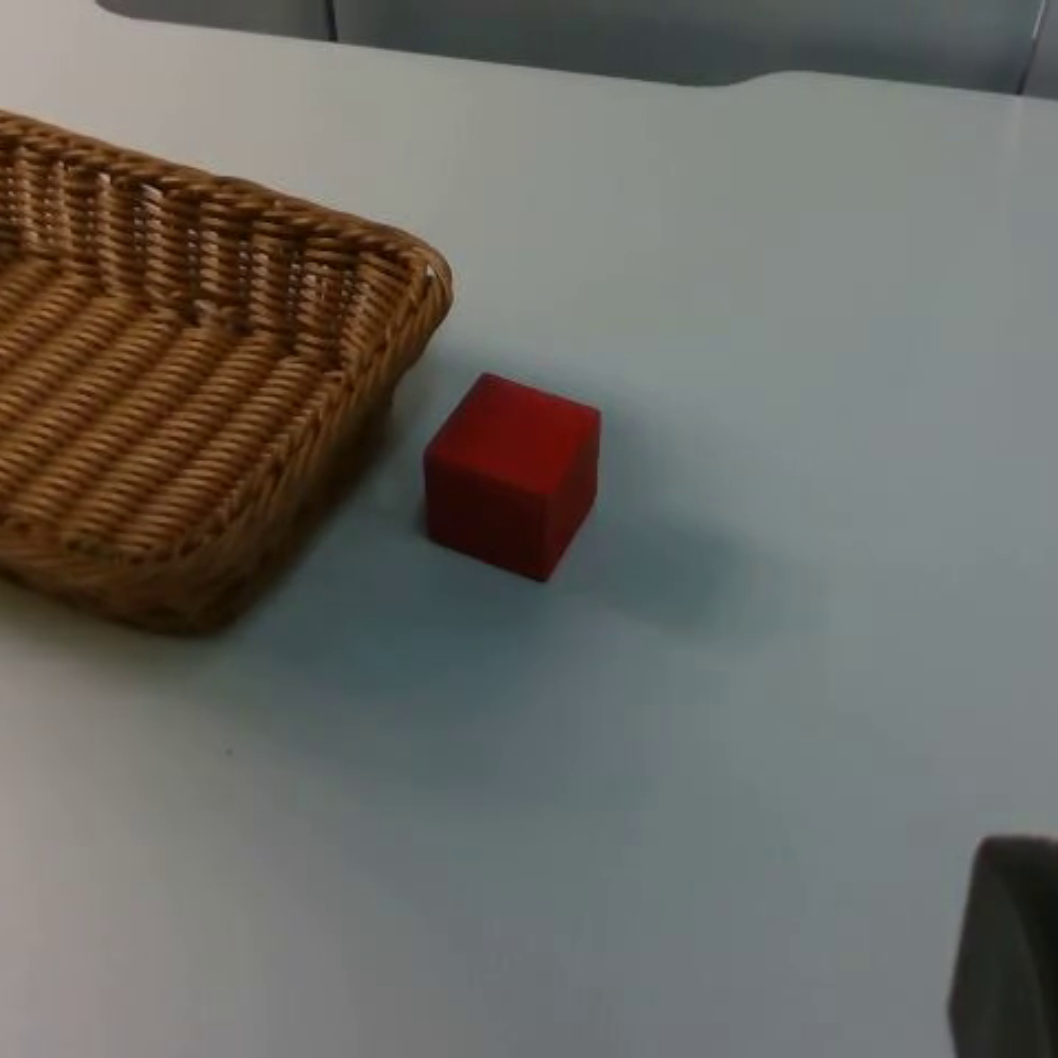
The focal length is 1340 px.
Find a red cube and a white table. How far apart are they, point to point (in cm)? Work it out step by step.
Red cube: at (512, 472), depth ≈ 47.6 cm
White table: at (840, 441), depth ≈ 55.8 cm
Offset in the image plane ≈ 13.5 cm
Depth offset = 55.8 − 47.6 = 8.2 cm
Distance = √(offset in the image plane² + depth offset²) = √(13.5² + 8.2²) = 15.8 cm
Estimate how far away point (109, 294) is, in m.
0.60
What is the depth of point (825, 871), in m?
0.43
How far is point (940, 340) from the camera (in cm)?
60.2
